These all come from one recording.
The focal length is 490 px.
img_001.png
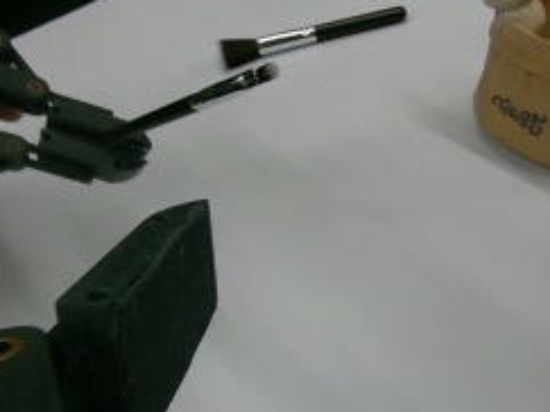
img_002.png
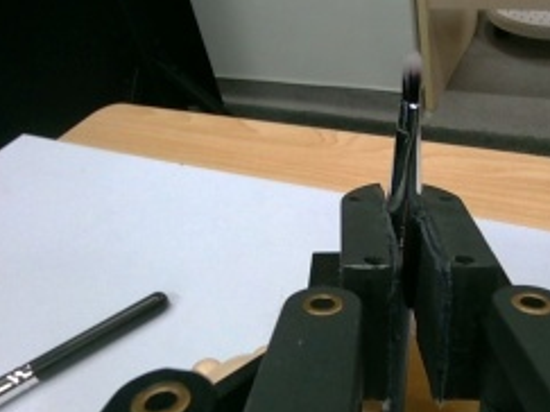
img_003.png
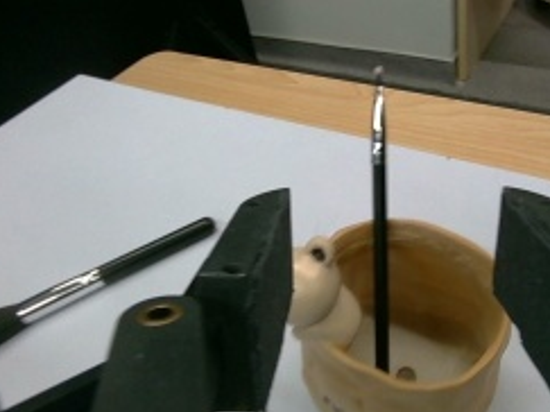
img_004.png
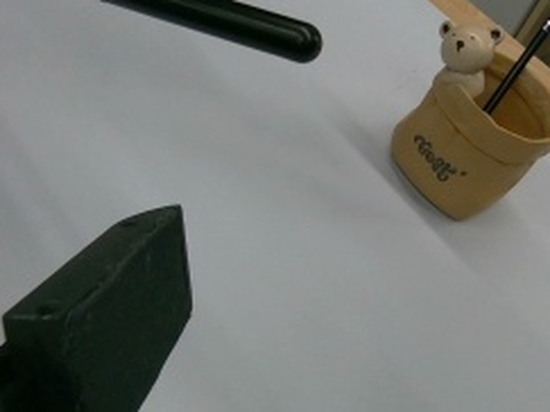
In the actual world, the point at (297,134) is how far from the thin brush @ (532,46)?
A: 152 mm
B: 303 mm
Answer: A
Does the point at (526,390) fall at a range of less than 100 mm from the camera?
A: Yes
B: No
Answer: B
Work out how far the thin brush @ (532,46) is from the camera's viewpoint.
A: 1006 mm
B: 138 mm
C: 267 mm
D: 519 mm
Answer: C
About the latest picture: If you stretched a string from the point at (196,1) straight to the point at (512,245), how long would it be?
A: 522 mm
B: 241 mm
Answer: B
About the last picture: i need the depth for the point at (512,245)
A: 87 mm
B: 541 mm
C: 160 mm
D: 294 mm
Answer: D
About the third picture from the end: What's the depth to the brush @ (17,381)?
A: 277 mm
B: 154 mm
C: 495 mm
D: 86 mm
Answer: A
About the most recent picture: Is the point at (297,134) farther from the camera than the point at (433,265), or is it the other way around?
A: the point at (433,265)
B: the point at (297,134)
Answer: B
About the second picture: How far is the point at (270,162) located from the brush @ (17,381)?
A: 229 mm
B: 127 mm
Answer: A
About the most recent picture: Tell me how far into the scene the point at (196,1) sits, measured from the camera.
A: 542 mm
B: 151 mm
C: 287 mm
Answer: B
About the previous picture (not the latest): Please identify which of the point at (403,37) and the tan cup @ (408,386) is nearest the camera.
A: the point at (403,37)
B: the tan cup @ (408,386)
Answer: B
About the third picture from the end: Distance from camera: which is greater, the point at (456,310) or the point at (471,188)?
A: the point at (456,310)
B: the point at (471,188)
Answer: B
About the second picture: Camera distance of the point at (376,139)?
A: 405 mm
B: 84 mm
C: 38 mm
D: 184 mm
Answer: A
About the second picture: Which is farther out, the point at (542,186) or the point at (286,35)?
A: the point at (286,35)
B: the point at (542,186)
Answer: A
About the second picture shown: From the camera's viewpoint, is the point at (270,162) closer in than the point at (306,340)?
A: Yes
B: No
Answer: B
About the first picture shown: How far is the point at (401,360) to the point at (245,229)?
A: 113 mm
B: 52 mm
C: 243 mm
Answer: A
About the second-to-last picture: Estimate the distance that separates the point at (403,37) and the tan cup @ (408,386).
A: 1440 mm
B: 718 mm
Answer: A
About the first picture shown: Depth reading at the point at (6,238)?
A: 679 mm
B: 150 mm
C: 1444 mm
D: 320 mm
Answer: D
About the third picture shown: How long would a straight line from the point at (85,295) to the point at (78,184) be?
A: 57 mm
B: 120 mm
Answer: B
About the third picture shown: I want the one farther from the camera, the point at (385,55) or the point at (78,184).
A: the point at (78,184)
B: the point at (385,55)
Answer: B
